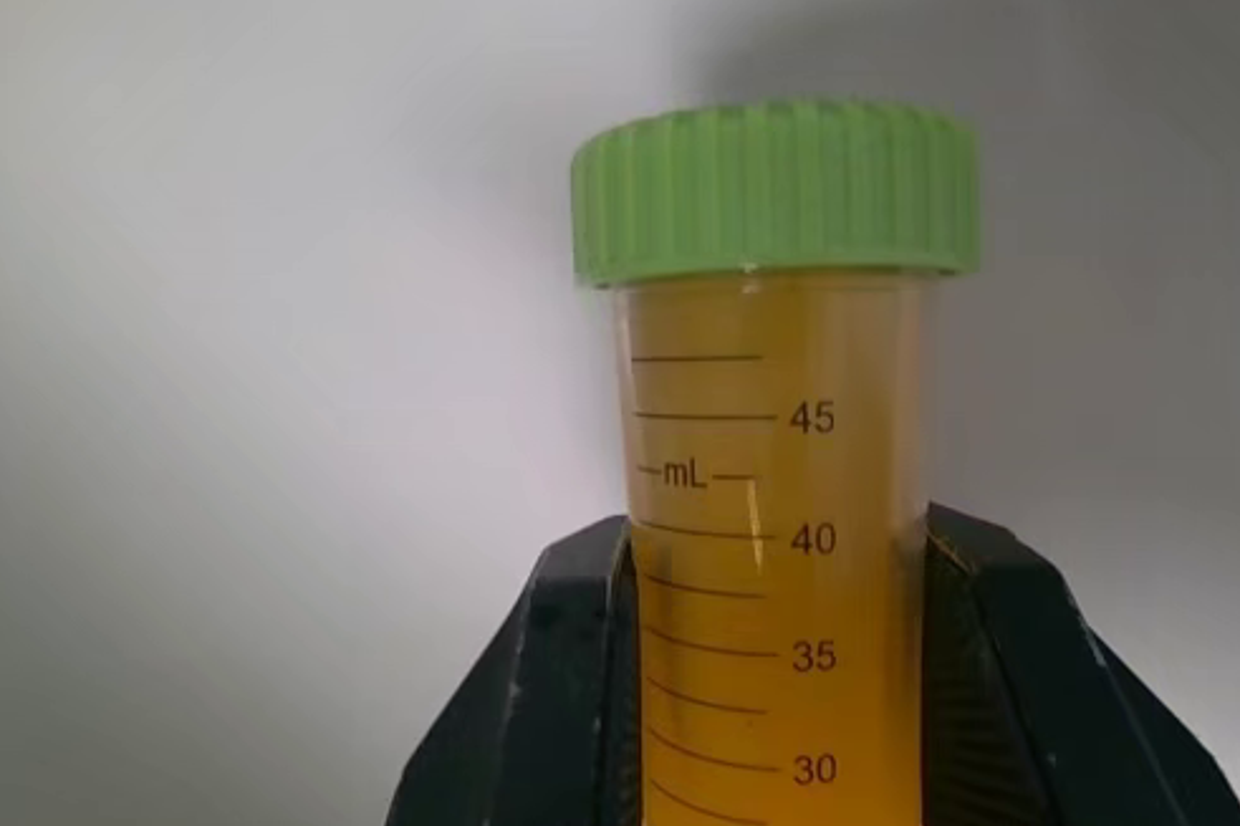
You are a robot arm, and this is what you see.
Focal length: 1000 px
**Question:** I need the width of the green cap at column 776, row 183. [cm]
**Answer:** About 1.2 centimetres.

